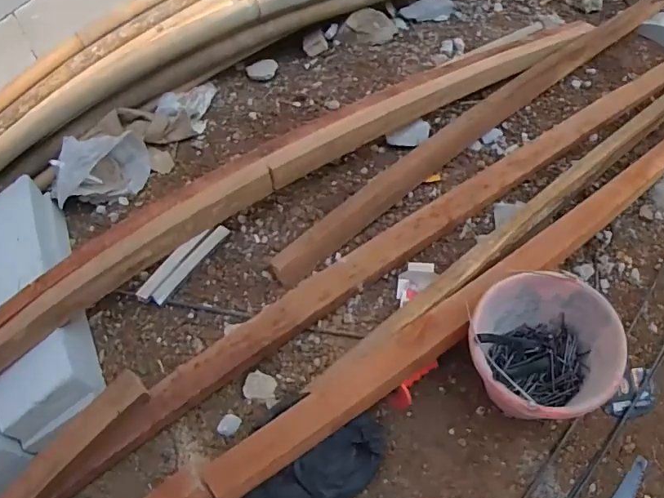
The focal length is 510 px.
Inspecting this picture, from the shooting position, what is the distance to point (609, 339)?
0.685 m

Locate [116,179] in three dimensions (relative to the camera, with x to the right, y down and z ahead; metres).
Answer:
(-0.543, -0.182, 1.173)

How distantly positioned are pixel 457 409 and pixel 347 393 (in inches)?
8.50

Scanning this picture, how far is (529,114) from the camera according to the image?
117.5cm

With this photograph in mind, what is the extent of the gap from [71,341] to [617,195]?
1.135 m

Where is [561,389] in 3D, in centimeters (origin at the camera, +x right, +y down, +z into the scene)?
(37.7, 23.0, 74.8)

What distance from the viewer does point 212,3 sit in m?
1.244

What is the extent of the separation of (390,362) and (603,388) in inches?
12.82

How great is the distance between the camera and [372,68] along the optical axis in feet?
4.357

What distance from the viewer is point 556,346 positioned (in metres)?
0.771

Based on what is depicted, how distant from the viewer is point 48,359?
767mm

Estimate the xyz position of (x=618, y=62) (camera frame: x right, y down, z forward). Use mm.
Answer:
(836, -602, 1280)

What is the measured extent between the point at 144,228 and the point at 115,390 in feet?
0.912

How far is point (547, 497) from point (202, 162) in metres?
1.041

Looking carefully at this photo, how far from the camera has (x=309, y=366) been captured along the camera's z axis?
0.869 meters

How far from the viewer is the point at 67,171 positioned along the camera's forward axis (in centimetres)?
103.9

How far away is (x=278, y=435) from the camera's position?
26.92 inches
